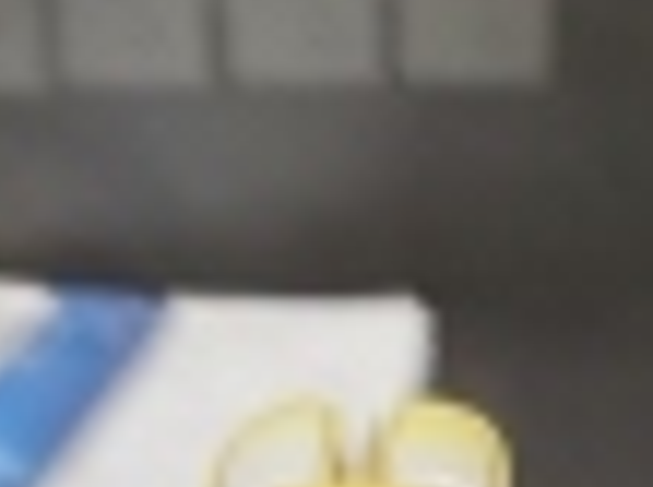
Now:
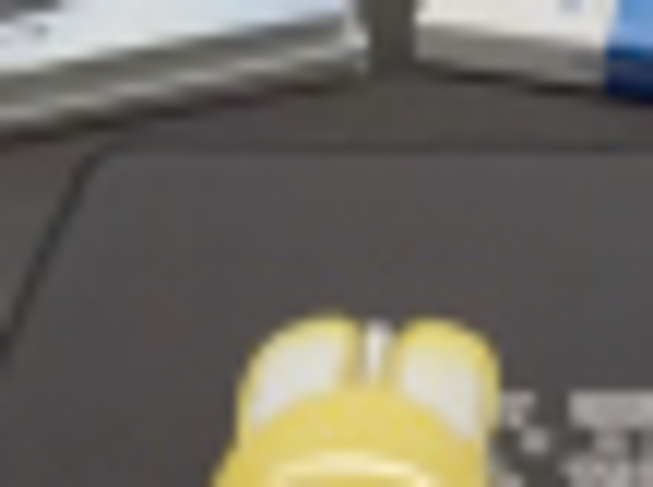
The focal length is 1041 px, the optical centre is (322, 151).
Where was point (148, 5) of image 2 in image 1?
out of view
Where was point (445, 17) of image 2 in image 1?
out of view
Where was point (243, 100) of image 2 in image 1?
out of view
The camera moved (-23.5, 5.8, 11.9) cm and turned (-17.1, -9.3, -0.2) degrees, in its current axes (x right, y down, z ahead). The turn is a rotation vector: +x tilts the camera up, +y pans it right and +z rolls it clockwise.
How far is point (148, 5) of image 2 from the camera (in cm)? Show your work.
In image 1: out of view, so can't triangulate
Depth by eye ≈ 43.0 cm
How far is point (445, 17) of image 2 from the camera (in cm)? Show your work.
In image 1: out of view, so can't triangulate
Depth by eye ≈ 38.0 cm
